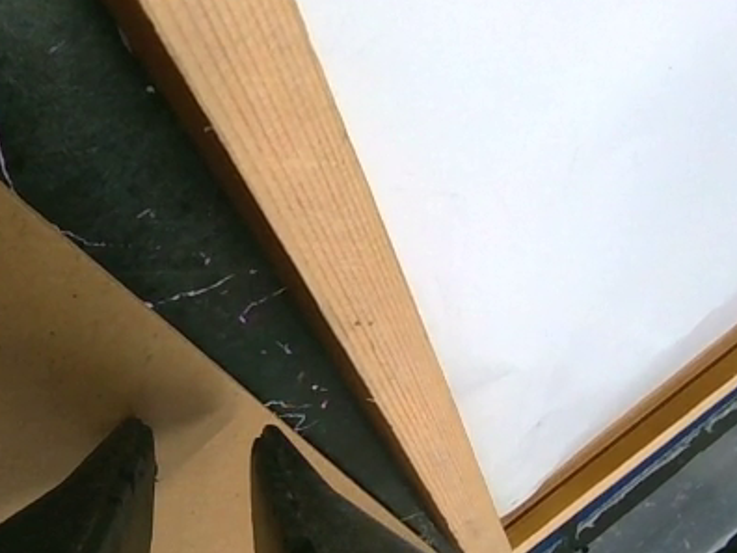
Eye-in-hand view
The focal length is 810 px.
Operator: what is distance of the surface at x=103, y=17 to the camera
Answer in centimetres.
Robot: 9.2 cm
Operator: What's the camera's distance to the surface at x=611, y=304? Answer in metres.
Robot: 0.229 m
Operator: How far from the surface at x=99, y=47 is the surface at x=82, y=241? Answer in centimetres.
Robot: 2.8 cm
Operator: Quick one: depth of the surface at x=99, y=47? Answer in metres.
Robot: 0.094 m
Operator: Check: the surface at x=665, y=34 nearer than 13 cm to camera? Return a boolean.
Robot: False
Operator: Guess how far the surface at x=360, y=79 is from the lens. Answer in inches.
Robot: 4.7 in
